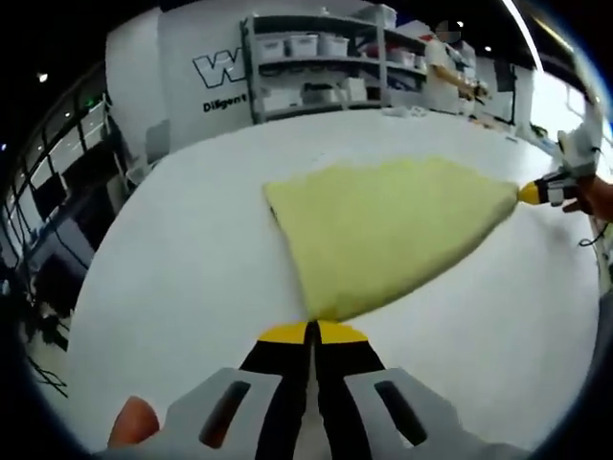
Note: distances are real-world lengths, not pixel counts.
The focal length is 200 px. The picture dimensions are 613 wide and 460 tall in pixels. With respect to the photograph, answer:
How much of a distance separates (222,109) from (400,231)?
8.276 ft

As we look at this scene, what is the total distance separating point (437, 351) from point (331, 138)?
0.49m

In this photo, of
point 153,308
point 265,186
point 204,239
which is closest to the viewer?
point 153,308

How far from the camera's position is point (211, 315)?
0.14m

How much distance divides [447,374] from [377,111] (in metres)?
1.11

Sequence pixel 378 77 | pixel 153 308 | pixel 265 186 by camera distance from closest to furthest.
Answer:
pixel 153 308 < pixel 265 186 < pixel 378 77

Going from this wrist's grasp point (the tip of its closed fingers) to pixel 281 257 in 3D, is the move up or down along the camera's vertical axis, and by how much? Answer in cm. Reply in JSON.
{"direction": "up", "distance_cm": 2.6}

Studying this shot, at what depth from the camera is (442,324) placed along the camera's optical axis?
0.11 meters

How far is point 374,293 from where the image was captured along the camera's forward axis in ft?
0.42

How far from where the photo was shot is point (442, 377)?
0.268 feet

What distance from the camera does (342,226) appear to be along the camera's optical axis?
0.18 metres

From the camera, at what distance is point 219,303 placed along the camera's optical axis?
0.476 feet

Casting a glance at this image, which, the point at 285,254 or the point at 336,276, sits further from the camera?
the point at 285,254

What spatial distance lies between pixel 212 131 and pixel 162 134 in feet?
2.46

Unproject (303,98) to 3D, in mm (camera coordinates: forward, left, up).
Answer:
(2239, 105, 1700)

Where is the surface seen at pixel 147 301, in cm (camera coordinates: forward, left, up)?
(14.5, 16.4, -7.1)

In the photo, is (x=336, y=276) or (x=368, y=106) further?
(x=368, y=106)

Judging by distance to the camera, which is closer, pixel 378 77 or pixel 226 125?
pixel 226 125

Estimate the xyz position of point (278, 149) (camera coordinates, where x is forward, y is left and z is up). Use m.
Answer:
(0.444, 0.077, 0.188)

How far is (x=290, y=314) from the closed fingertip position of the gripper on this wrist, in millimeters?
18

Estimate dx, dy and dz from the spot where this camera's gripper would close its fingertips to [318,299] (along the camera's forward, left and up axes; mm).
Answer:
(2, -7, 6)

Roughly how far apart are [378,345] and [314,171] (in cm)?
26.7

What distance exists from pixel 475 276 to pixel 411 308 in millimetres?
75

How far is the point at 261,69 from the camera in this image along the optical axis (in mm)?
1817

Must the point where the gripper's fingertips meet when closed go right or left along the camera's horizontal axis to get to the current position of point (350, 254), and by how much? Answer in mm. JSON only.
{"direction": "right", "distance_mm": 32}

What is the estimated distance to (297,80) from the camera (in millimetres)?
2076

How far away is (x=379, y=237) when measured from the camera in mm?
165
